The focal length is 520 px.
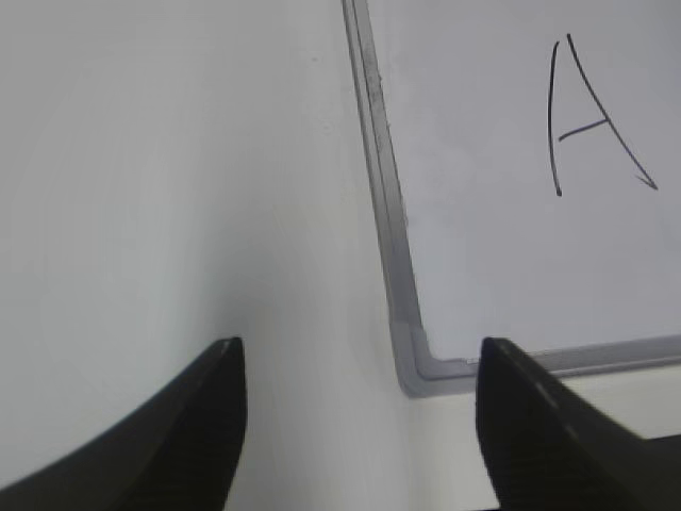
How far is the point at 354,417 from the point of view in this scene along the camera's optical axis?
0.315 meters

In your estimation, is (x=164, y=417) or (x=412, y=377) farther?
(x=412, y=377)

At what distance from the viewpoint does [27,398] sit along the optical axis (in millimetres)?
335

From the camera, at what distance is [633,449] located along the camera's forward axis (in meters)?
0.074

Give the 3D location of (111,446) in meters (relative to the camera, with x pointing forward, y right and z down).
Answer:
(0.076, -0.033, 0.030)

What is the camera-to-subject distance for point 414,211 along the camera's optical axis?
35.3 cm

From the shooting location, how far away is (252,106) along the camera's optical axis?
39.5 centimetres

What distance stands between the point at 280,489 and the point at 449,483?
9.7 centimetres

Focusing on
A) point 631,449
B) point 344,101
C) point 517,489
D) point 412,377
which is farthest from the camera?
point 344,101

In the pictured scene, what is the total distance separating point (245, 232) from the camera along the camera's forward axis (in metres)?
0.362

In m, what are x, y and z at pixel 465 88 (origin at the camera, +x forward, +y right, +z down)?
(0.381, 0.090, -0.108)

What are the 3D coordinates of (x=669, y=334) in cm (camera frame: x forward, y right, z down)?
(31.3, 19.5, 5.7)

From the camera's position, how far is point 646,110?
1.190 feet

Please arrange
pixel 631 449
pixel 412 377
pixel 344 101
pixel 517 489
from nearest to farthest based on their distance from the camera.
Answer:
pixel 631 449
pixel 517 489
pixel 412 377
pixel 344 101

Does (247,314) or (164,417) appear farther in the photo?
(247,314)

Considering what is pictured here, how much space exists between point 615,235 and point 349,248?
0.170m

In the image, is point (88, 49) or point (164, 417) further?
point (88, 49)

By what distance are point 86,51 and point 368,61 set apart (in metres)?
0.229

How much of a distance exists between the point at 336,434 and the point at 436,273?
117 mm

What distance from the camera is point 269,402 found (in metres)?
0.322

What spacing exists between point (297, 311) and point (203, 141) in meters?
0.149

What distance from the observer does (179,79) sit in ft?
1.345

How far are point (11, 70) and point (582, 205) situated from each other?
0.447m
